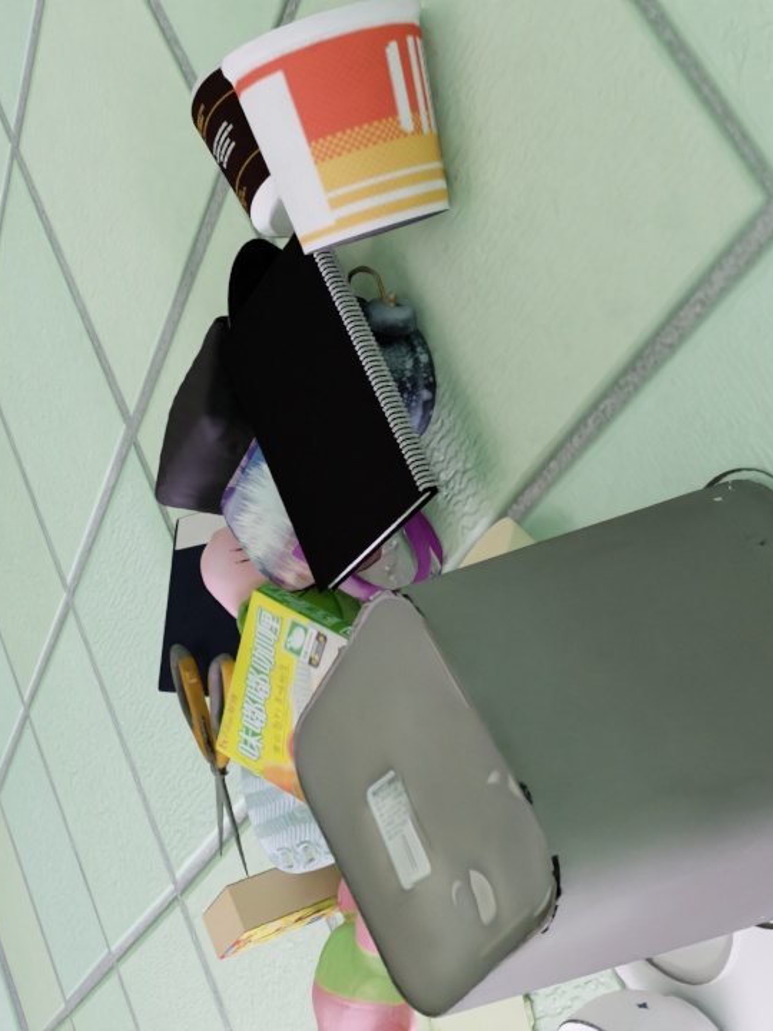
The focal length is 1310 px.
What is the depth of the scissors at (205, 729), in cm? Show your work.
Opposite edges: (232, 657), (246, 876)
Physical size across the view ≈ 18.6 cm
Apparent size = √((246 - 232)² + (876 - 657)²) = 219 px
Distance = focal length · physical size / apparent size = 1310 · 18.6 / 219 = 111.3 cm
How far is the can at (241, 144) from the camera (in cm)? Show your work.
Opposite edges: (206, 76), (276, 240)
Physical size across the view ≈ 12.7 cm
Apparent size = √((276 - 206)² + (240 - 76)²) = 178 px
Distance = focal length · physical size / apparent size = 1310 · 12.7 / 178 = 93.5 cm
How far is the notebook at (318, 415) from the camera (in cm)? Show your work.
Opposite edges: (247, 243), (373, 557)
Physical size across the view ≈ 22.7 cm
Apparent size = √((373 - 247)² + (557 - 243)²) = 338 px
Distance = focal length · physical size / apparent size = 1310 · 22.7 / 338 = 88.0 cm
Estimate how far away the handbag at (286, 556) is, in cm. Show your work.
Opposite edges: (228, 485), (439, 571)
Physical size across the view ≈ 16.4 cm
Apparent size = √((439 - 228)² + (571 - 485)²) = 228 px
Distance = focal length · physical size / apparent size = 1310 · 16.4 / 228 = 94.2 cm
